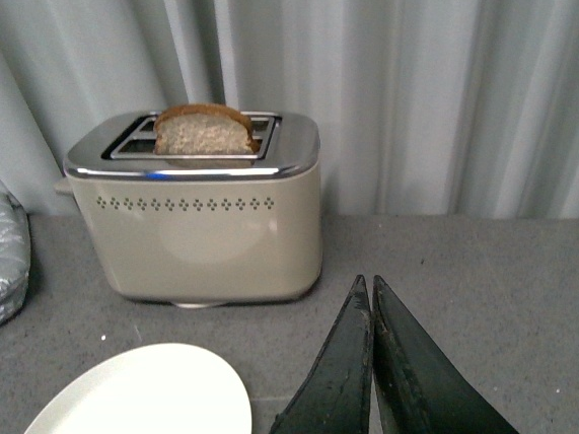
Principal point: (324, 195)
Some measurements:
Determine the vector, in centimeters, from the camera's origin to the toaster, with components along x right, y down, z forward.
(-13.1, 3.5, 40.0)
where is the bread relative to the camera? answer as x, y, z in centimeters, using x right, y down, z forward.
(-11.2, -6.3, 38.1)
